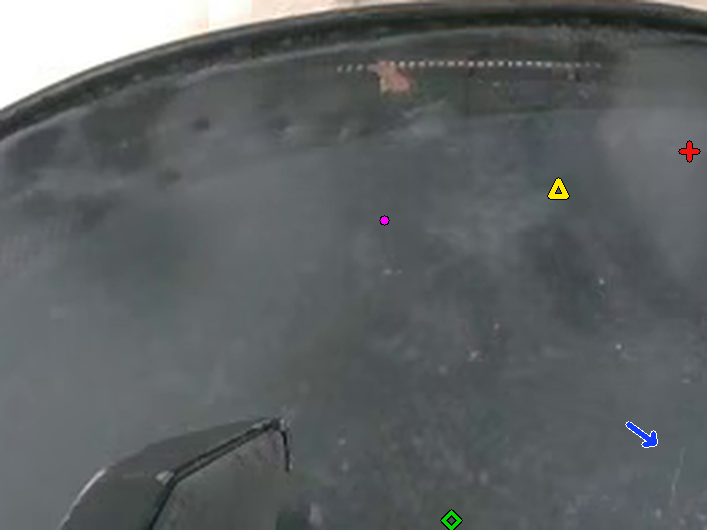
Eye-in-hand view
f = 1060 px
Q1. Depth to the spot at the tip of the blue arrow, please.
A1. About 4.1 inches.

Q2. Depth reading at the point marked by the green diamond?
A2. About 4.1 inches.

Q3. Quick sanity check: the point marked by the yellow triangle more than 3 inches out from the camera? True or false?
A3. True.

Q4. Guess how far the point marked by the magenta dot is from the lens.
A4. About 5.3 inches.

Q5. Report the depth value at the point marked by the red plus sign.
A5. About 5.0 inches.

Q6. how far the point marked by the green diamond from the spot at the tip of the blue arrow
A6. About 0.9 inches.

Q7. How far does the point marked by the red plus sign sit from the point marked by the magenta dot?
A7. About 1.5 inches.

